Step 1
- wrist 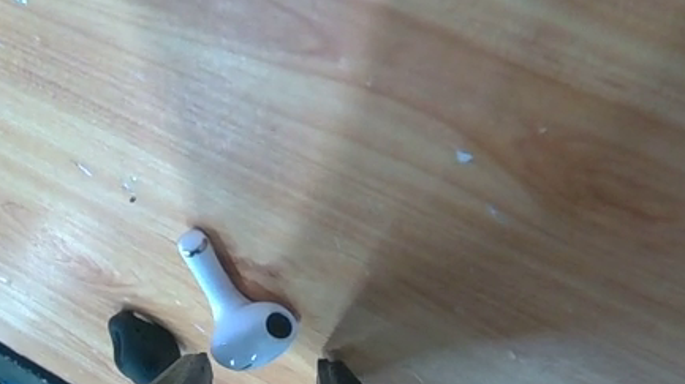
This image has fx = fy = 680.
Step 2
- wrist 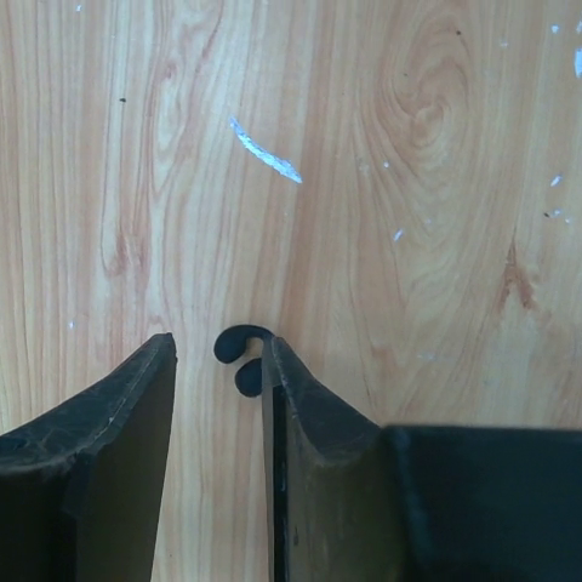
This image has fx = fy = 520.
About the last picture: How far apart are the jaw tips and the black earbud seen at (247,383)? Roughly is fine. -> About 0.05 m straight-line.
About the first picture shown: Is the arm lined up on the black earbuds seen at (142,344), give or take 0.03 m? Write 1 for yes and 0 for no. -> 0
